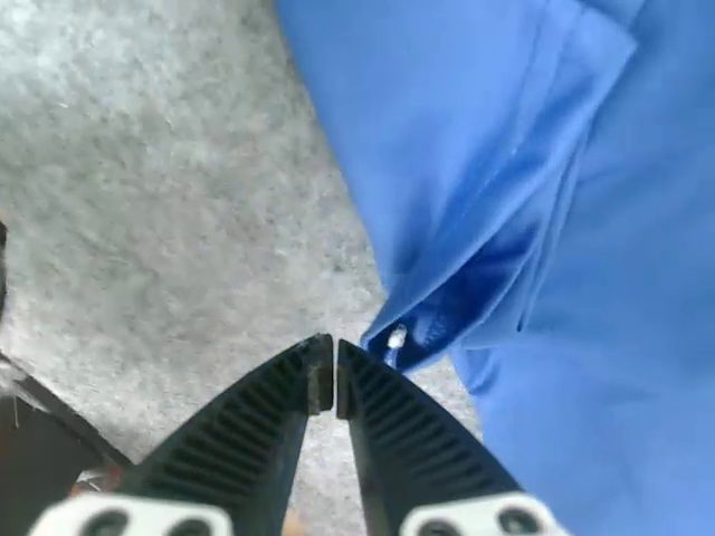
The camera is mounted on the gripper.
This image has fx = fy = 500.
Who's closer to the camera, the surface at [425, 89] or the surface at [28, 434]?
The surface at [425, 89].
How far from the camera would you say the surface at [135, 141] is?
5.6 inches.
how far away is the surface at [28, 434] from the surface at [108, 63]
6.5 inches.
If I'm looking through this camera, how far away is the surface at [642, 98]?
4.9 inches.
